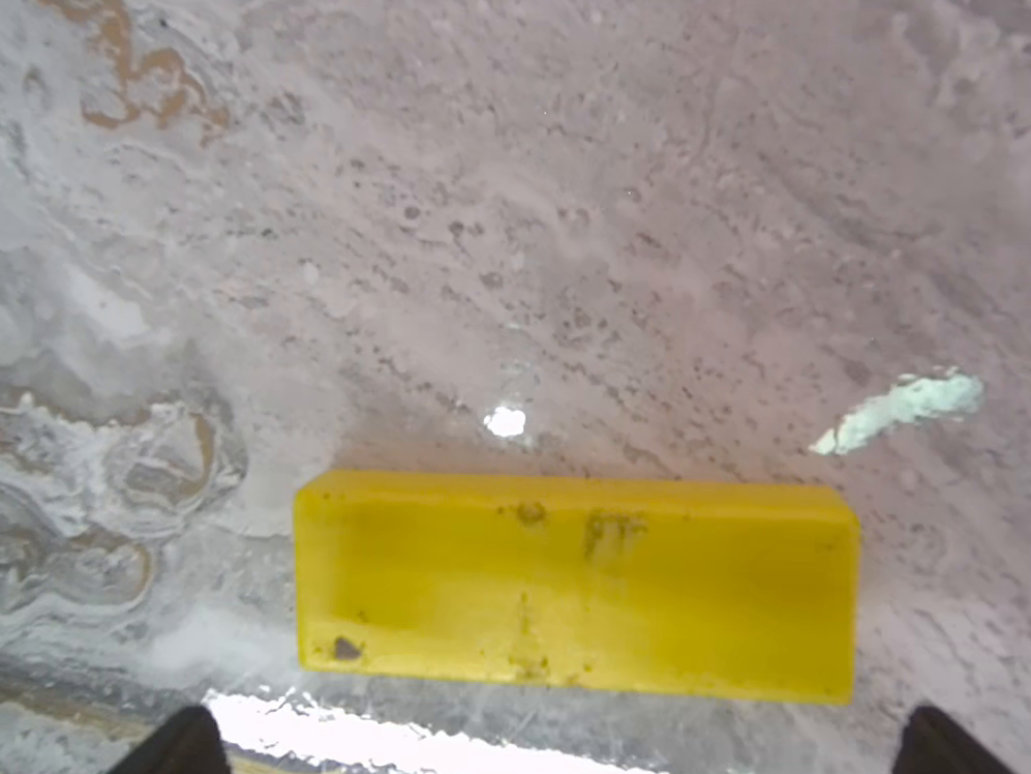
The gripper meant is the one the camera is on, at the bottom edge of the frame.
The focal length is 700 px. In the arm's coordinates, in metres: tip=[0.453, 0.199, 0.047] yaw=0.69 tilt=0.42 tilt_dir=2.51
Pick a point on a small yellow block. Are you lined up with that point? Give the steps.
Small yellow block: at (577, 586)
Where the gripper would land: (566, 682)
Offset right in the picture: about 0.001 m
Offset up in the picture: about 0.016 m
Picture right, in the arm's axes = (cos(yaw), sin(yaw)) = (cos(0.69), sin(0.69)) = (0.771, 0.637)
Picture up, in the arm's axes = (-sin(yaw), cos(yaw)) = (-0.637, 0.771)
Move = offset right * picture right + offset up * picture up = 0.001 * (0.771, 0.637) + 0.016 * (-0.637, 0.771) = (-0.009, 0.013) m
Goal = tip + move = (0.453, 0.199) + (-0.009, 0.013) = (0.444, 0.212) m
Distance to move = sqrt((-0.009)^2 + 0.013^2) = 0.016 m
Lined up (within 0.02 m)? 0.016 < 0.02, so yes
